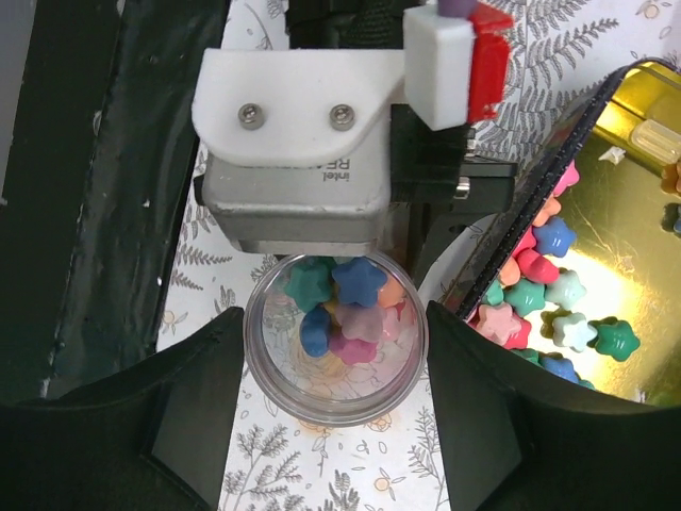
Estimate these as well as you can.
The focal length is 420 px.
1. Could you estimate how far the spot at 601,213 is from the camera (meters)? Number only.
0.245
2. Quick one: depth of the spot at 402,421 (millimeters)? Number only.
270
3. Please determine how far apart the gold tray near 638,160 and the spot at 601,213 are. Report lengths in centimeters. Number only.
3.6
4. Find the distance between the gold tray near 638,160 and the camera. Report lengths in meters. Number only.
0.240
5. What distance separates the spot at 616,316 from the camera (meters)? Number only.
0.249
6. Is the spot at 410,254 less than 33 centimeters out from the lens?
yes
